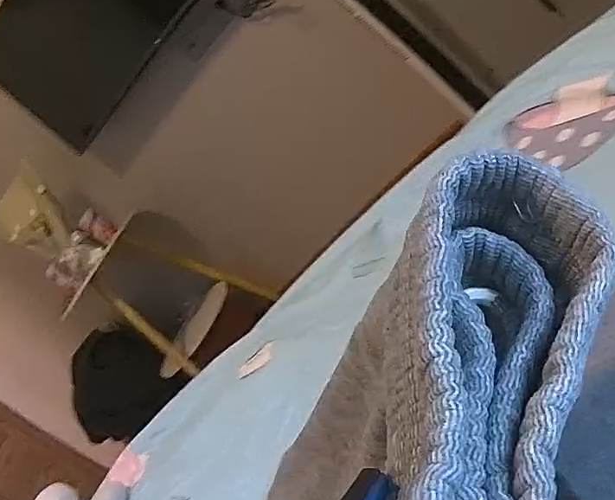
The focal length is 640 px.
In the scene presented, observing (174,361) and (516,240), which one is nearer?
(516,240)

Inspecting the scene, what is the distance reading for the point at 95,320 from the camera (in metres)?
2.36

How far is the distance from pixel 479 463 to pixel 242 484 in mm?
531

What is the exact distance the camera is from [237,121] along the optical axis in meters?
2.00

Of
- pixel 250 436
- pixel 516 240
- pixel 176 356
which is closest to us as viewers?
pixel 516 240

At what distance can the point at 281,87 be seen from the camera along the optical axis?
1.94 metres

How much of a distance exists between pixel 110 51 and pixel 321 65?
0.64 metres

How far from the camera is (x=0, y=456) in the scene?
2820 millimetres

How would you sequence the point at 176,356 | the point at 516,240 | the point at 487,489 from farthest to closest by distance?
the point at 176,356 > the point at 516,240 > the point at 487,489

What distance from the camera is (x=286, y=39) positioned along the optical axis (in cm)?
186.2

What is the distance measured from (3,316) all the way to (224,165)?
1.17m

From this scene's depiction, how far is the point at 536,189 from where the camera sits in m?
0.14

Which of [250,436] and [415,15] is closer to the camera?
[250,436]

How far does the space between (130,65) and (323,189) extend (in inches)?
28.75

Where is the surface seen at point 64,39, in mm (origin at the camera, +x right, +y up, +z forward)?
(-774, 656, 1844)

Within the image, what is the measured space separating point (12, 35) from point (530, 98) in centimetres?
181.2

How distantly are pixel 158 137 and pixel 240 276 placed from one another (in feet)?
1.82

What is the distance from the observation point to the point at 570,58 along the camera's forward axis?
21.96 inches

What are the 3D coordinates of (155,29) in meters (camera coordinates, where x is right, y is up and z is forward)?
(-0.470, 0.648, 1.812)

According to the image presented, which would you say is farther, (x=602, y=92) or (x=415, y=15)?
(x=415, y=15)

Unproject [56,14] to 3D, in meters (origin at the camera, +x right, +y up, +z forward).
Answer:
(-0.797, 0.727, 1.805)

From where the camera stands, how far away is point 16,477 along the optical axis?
2.88 meters

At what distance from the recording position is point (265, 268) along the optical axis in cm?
223.2
